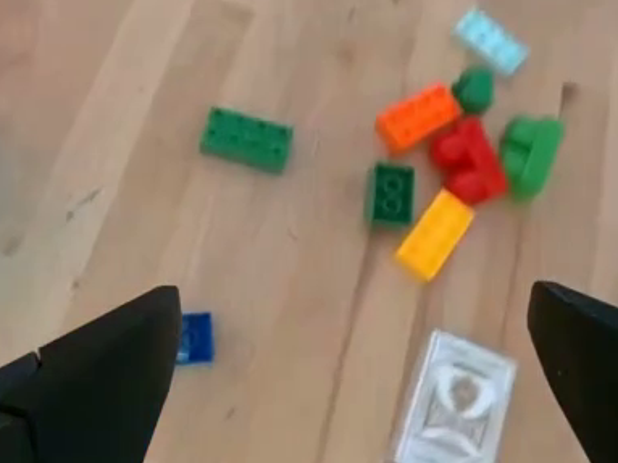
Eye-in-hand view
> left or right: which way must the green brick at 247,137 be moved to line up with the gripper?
right
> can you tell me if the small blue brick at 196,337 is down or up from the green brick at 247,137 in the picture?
down
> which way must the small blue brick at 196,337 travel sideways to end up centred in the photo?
right
